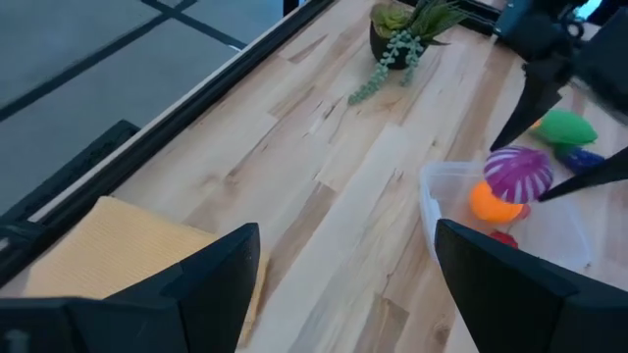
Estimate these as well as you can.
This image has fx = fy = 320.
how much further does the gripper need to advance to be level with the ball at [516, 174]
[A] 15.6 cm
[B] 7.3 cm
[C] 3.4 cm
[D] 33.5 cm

[A]

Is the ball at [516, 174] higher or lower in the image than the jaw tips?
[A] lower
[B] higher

[B]

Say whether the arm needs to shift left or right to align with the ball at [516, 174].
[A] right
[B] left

[A]

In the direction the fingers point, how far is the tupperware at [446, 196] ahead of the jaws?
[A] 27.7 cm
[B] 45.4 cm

[A]

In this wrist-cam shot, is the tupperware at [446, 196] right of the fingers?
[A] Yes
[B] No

[A]

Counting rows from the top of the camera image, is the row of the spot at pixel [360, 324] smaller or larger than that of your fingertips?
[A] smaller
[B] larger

[B]

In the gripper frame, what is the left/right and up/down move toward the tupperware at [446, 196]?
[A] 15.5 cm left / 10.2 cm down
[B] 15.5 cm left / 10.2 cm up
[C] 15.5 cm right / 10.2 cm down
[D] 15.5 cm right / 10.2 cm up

[C]

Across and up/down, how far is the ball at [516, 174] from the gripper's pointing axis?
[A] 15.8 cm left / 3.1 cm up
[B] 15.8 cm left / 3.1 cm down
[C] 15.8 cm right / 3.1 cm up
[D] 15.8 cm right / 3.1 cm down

[D]

